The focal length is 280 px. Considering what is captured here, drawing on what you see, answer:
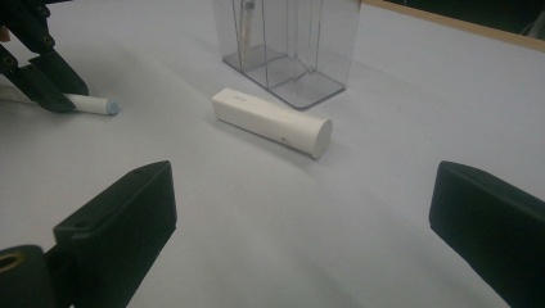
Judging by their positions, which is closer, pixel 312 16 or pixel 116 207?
pixel 116 207

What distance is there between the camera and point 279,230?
148 mm

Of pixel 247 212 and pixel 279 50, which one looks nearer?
pixel 247 212

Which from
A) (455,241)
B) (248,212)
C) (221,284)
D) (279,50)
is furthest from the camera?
(279,50)

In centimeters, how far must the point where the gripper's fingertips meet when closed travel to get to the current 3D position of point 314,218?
5.2

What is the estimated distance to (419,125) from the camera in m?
0.211

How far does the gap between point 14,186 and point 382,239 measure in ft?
0.725

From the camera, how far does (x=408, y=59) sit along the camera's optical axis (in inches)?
11.34

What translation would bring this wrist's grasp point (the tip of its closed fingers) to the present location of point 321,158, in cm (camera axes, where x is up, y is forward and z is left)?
(0.3, 7.5, -2.4)

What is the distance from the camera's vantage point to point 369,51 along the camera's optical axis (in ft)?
0.994

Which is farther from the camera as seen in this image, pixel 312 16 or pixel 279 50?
pixel 279 50

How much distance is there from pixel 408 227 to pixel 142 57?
0.303 metres

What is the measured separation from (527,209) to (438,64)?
0.868ft

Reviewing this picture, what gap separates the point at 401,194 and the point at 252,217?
0.290 ft

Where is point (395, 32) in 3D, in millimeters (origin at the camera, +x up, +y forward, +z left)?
(148, 340, -150)

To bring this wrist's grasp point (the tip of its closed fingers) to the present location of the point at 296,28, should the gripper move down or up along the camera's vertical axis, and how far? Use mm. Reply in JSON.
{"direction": "up", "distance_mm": 89}

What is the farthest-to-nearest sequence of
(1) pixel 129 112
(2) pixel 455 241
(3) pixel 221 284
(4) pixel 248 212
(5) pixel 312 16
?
(1) pixel 129 112
(5) pixel 312 16
(4) pixel 248 212
(3) pixel 221 284
(2) pixel 455 241

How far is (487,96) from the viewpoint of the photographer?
0.236 metres

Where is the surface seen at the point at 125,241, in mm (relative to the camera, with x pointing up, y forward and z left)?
(-21, 65, 34)

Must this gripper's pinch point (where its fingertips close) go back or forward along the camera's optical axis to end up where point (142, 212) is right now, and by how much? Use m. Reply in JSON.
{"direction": "back", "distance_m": 0.042}

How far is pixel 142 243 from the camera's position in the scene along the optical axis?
0.071 meters

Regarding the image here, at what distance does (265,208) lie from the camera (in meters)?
0.159

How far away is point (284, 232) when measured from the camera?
5.79 inches

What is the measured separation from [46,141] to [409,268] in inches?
9.85

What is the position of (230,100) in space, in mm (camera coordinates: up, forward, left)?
(38, 202, 30)

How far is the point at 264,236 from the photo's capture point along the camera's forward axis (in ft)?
0.477

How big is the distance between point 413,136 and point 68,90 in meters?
0.276
